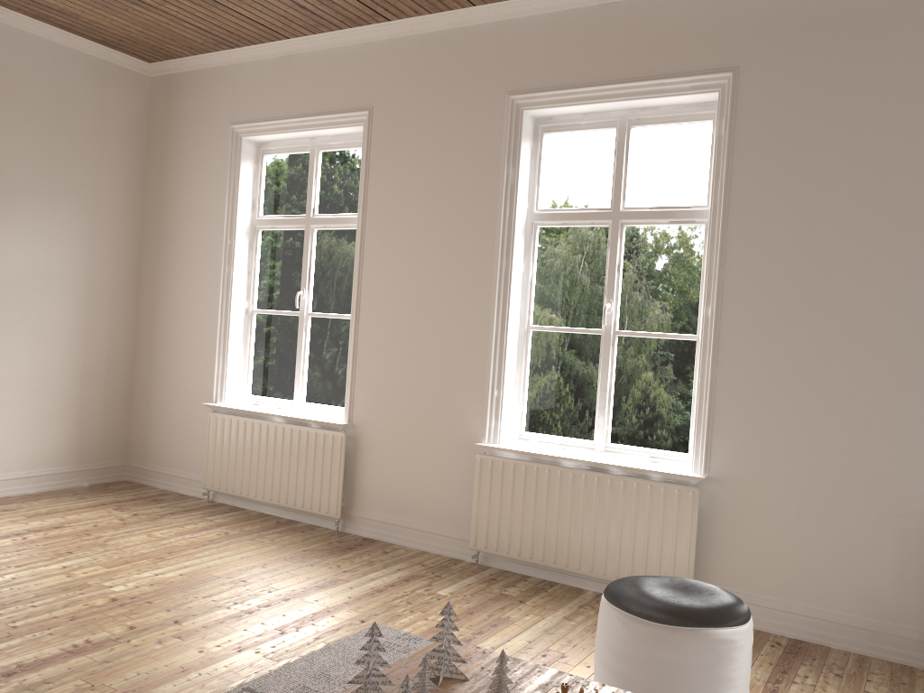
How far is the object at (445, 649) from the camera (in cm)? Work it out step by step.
Edge pixels: (448, 601), (465, 681)
Real span ≈ 22.7 cm
Span in pixels = √((465 − 448)² + (681 − 601)²) = 82 px
Focal length ≈ 800 px
Depth = focal length × real span / span in pixels = 800 × 22.7 / 82 = 221.5 cm
